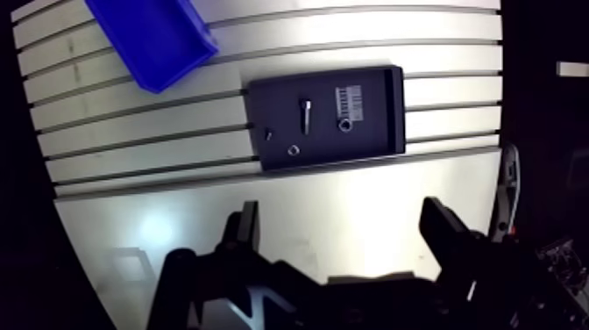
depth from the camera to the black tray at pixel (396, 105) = 439 millimetres
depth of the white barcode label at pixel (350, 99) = 457 millimetres
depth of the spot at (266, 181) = 498 millimetres
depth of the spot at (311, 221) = 526 millimetres
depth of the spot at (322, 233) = 534 millimetres
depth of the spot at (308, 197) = 510 millimetres
